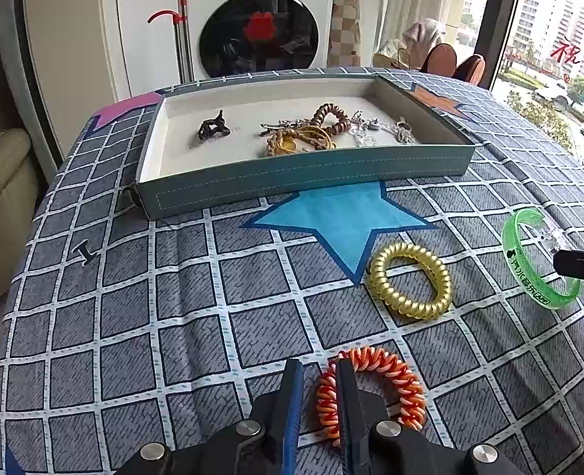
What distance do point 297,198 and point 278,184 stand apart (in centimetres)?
1.8

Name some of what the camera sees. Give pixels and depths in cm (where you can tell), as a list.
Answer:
- gold coil tie (412, 308)
- teal tray (306, 178): 23.3 cm
- bangle (527, 280)
- orange-and-white coil hair tie (405, 386)
- washing machine (261, 28): 106.6 cm

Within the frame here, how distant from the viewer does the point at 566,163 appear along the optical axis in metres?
0.344

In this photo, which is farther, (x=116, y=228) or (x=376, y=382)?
(x=116, y=228)

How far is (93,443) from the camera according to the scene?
11.2 cm

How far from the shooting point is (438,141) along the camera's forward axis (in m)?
0.298

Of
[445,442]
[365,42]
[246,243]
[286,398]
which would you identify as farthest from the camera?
[365,42]

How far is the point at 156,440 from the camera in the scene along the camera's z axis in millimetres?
116

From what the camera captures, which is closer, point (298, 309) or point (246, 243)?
point (298, 309)

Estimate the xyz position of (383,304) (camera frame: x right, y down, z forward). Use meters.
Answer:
(0.052, 0.038, 0.169)

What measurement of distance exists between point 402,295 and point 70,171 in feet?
1.208

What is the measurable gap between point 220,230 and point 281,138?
11.3 cm

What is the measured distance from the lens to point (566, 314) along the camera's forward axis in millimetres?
159

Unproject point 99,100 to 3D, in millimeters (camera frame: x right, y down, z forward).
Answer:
(-633, -475, 815)

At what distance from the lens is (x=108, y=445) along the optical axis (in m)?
0.112

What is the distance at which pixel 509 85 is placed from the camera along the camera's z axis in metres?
3.582

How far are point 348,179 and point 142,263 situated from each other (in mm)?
165

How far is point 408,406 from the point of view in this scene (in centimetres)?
12.2
